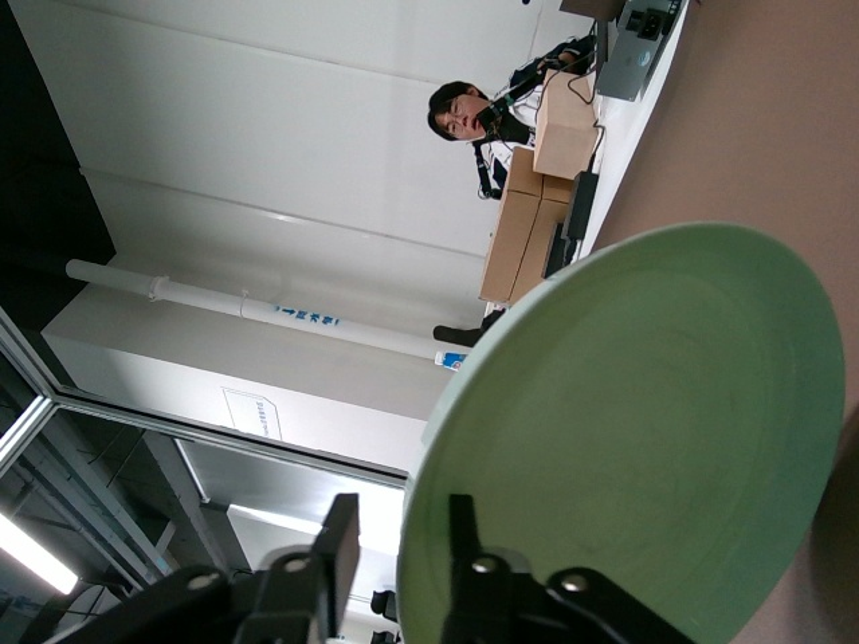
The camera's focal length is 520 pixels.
What's the distance to the green plate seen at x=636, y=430 from the camera position in m? Roughly is fine. -> 0.18 m
With depth held fixed, what translation aligns the gripper with the green plate in m? Roughly is fine. -> 0.08 m to the right and 0.03 m up
